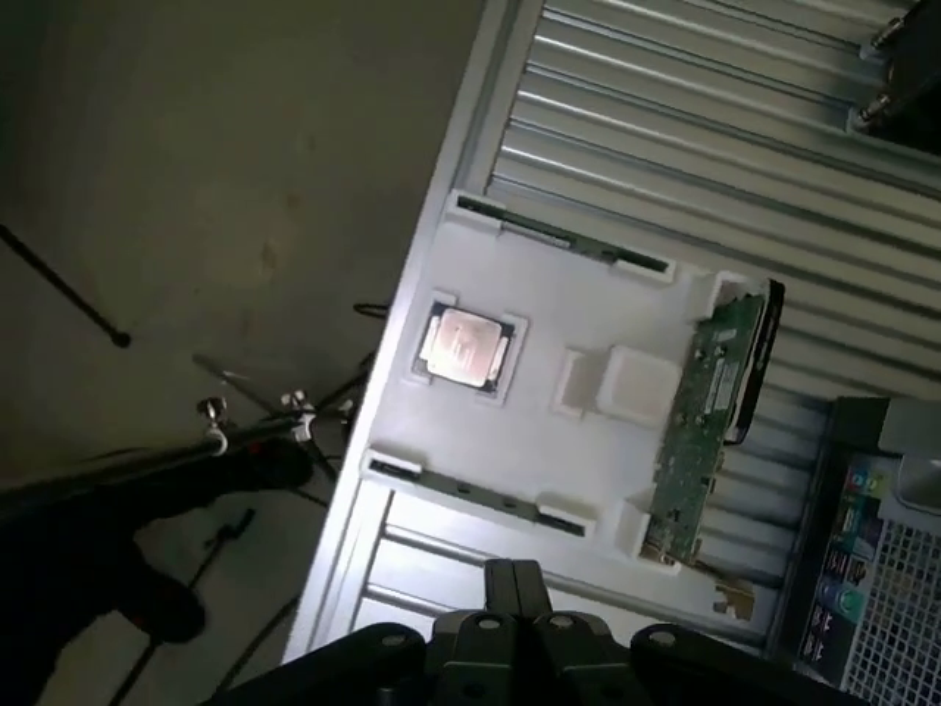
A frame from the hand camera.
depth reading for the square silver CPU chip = 35.5 centimeters.
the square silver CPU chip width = 5.1 centimeters.
